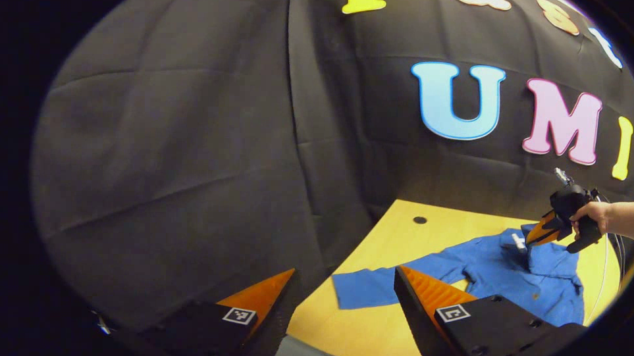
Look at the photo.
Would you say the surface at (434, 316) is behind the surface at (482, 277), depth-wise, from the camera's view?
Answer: Nope
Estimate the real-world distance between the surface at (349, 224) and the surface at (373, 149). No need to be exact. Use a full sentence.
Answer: As the crow flies, the surface at (349, 224) to the surface at (373, 149) is 17 inches.
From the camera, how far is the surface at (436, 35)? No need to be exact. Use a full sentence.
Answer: Looking through the camera, the surface at (436, 35) is about 18 inches away.
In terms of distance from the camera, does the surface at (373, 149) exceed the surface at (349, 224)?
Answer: Nope
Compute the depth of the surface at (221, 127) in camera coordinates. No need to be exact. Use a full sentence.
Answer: Looking through the camera, the surface at (221, 127) is about 23 inches away.
